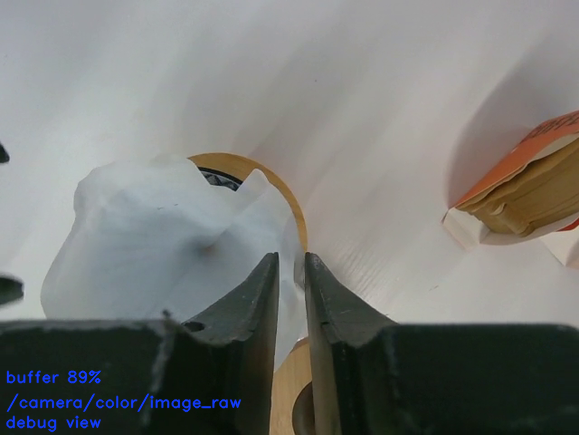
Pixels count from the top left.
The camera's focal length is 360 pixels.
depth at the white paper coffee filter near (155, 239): 165 mm.
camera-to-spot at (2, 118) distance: 358 mm.
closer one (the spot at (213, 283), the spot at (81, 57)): The spot at (213, 283).
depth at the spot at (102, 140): 364 mm.
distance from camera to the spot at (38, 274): 374 mm.
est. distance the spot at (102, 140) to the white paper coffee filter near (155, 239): 256 mm.
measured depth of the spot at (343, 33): 361 mm.
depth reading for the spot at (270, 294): 103 mm.
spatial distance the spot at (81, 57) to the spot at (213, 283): 309 mm.
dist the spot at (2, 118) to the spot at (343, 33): 360 mm.
